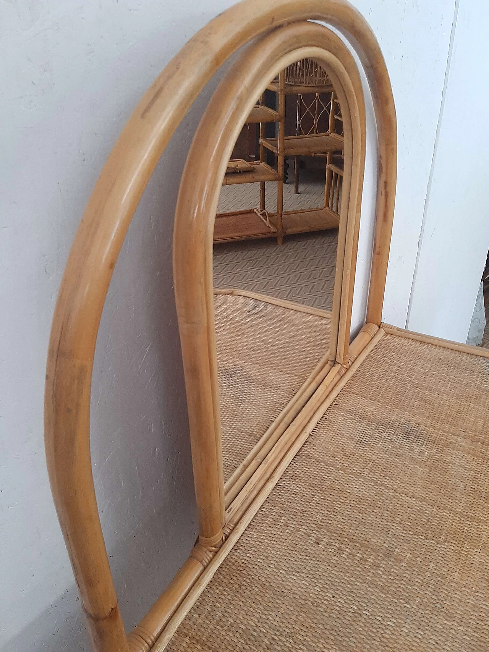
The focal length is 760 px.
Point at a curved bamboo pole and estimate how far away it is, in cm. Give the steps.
Position in the image: (204, 210)
Opposite edges: (208, 534), (306, 22)
Span in the image = sqrt((306 - 208)^2 + (534 - 22)^2) = 521 px
Physical span ≈ 54.5 cm
Depth = focal length * physical span / span in the image = 760 * 54.5 / 521 = 79.5 cm
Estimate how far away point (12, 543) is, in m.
0.795
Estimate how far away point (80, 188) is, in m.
0.738
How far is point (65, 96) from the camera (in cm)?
70.9
